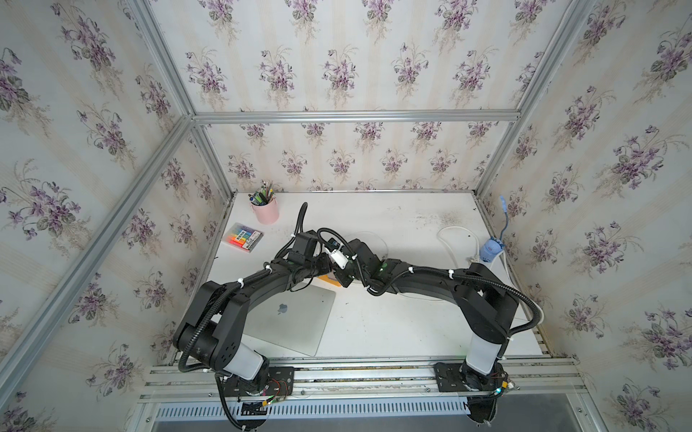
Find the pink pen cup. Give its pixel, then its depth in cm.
(269, 214), 106.2 cm
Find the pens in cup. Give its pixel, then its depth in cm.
(261, 198), 102.5 cm
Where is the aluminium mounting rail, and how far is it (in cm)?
(544, 374), 76.7 cm
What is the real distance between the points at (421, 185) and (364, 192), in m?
0.273
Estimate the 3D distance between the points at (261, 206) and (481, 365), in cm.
85.8
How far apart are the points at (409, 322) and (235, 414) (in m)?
0.553
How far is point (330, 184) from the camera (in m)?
1.226
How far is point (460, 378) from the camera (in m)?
0.738
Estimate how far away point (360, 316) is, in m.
0.863
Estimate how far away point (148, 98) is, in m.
0.765
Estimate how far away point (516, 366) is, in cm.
78.3
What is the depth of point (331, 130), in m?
1.036
